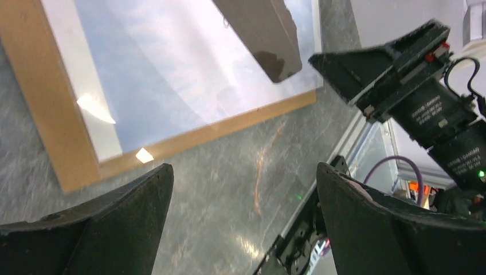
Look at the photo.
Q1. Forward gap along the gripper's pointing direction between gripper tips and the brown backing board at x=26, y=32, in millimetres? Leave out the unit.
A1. 62

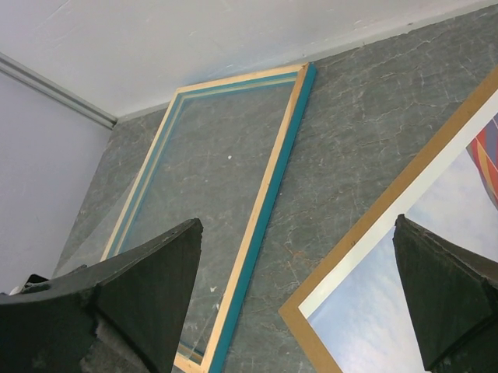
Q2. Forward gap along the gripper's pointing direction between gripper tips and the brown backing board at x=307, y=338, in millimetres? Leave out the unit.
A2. 15

